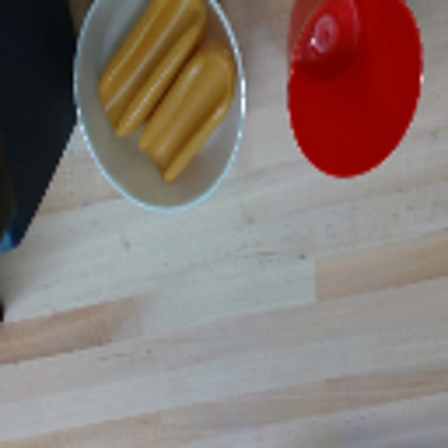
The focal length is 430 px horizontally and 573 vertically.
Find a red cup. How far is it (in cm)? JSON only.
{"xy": [358, 64], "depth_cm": 30.4}
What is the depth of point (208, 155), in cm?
31.7
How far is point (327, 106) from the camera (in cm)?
28.9
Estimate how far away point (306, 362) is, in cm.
42.8
